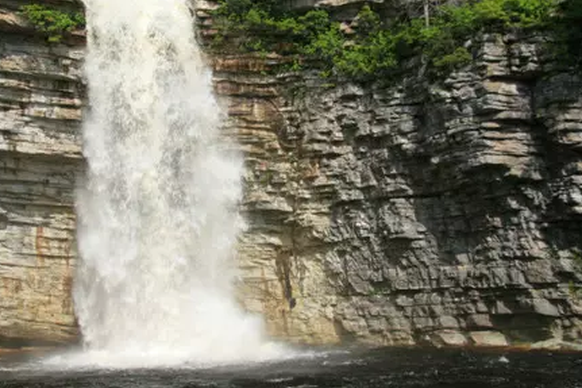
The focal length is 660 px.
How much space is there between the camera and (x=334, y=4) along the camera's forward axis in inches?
948

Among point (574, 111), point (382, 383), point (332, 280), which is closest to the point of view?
point (382, 383)

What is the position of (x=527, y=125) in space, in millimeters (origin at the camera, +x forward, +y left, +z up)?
(19713, -6890, 2025)

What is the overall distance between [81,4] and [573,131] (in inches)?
629

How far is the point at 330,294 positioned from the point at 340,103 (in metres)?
6.47

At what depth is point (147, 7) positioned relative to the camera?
2364cm

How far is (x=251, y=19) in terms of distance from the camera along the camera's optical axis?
23.4 m

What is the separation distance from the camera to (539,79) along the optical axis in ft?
64.6

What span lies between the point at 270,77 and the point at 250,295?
7.71 meters

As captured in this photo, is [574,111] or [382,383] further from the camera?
[574,111]

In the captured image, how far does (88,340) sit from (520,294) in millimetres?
13420

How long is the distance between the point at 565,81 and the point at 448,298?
7158 millimetres

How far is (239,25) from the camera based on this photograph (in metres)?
23.6

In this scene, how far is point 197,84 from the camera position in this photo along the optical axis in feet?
75.8

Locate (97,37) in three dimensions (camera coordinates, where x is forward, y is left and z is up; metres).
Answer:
(22.22, 6.70, 5.44)

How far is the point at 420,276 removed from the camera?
21.1 metres

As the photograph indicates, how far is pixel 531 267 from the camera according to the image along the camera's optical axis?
1940 cm

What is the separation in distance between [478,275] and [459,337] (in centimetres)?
194

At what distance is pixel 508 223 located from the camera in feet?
65.2

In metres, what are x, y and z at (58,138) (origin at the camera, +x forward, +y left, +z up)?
(21.17, 7.68, 1.83)

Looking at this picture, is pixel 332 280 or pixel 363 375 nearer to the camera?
pixel 363 375

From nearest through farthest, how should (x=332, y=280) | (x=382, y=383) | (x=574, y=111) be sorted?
(x=382, y=383), (x=574, y=111), (x=332, y=280)
